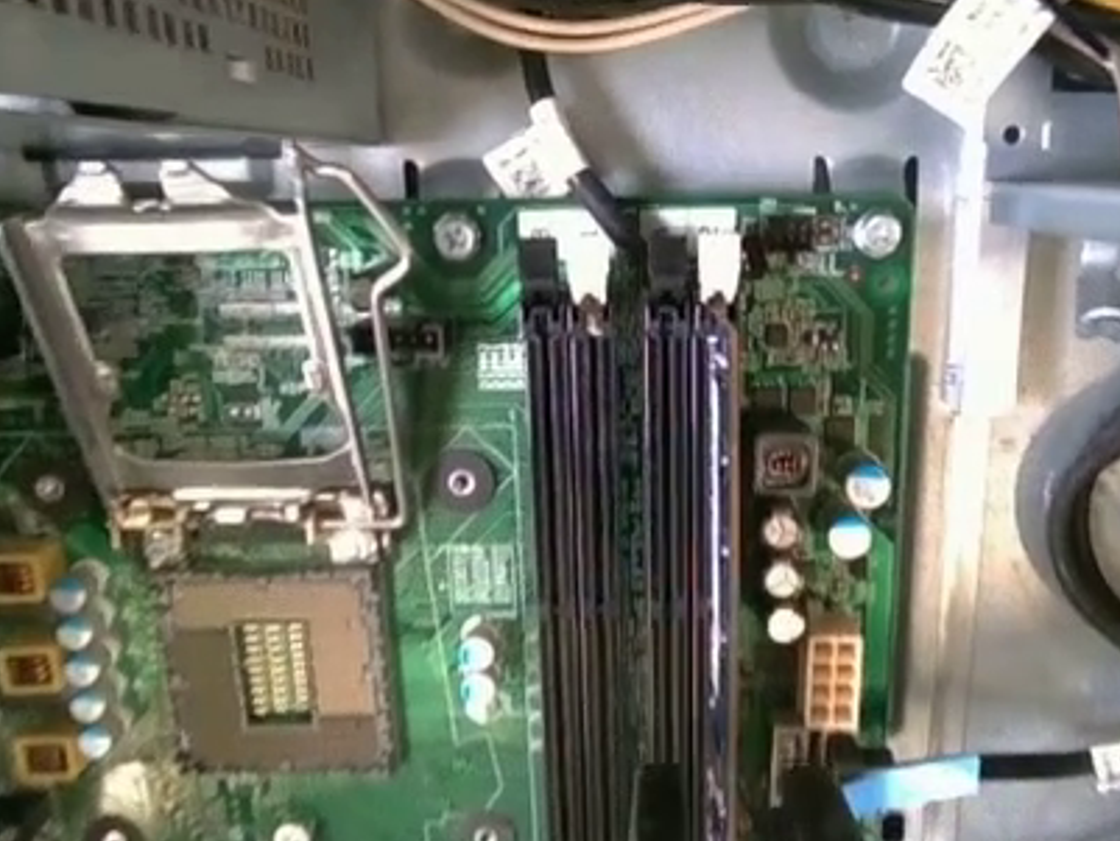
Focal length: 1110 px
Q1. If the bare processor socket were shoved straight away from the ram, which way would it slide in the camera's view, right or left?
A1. left

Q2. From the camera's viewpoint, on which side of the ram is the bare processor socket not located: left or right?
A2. right

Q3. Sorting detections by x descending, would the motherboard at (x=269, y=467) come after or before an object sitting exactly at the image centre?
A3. after

